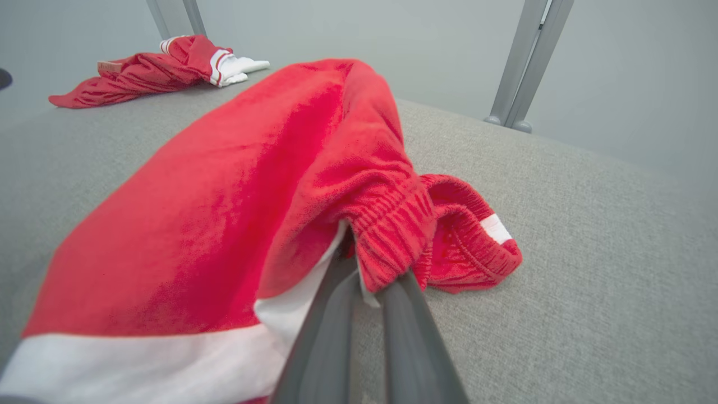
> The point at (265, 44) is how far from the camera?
approximately 78.4 cm
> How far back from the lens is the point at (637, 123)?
approximately 46.5 cm
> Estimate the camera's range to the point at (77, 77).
approximately 67.7 cm
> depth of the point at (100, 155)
approximately 28.1 cm
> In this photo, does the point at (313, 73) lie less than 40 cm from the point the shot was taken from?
yes
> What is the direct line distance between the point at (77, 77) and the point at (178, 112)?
approximately 64.6 cm
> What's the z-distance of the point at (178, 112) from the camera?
approximately 33.8 cm
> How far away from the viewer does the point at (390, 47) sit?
approximately 60.9 cm
